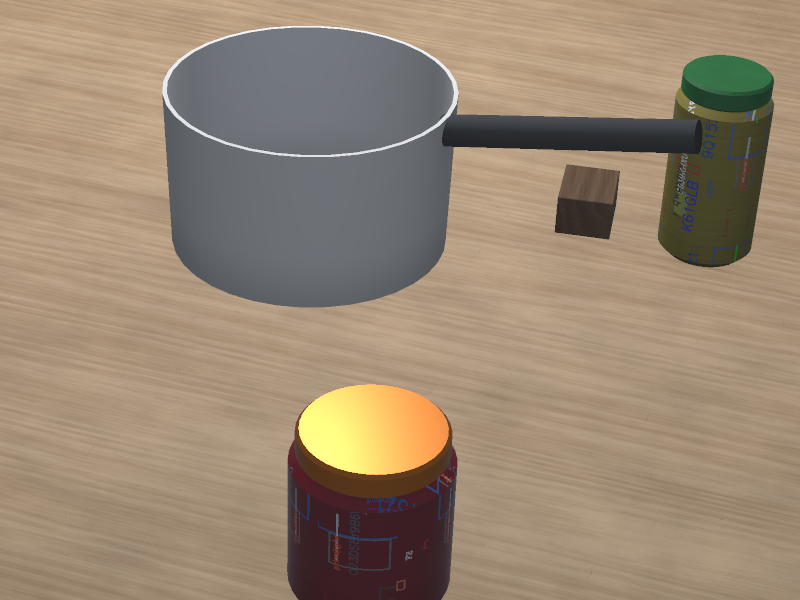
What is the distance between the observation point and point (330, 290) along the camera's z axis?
1217mm

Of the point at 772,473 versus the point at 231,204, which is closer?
the point at 772,473

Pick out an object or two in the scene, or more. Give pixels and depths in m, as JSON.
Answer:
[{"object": "block", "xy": [587, 201], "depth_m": 1.299}]

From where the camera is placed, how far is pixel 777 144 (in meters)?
1.445

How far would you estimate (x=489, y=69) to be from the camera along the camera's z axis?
154.1 centimetres

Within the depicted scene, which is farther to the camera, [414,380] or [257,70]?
[257,70]

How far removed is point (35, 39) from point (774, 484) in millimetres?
786

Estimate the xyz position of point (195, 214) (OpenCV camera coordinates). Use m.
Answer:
(-0.136, -0.057, 1.221)

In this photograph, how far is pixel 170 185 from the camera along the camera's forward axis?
1252 millimetres

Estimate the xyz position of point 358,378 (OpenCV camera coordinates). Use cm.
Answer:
(-2.6, 4.9, 115.6)

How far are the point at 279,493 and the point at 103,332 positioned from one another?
202 mm

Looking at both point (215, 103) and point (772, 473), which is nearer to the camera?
point (772, 473)

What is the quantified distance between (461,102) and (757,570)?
0.584 meters

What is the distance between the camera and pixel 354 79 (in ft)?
4.397

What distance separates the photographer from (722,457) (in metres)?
1.101

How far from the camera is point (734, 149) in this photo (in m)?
1.228

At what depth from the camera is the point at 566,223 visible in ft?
4.303

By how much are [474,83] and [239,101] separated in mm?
258
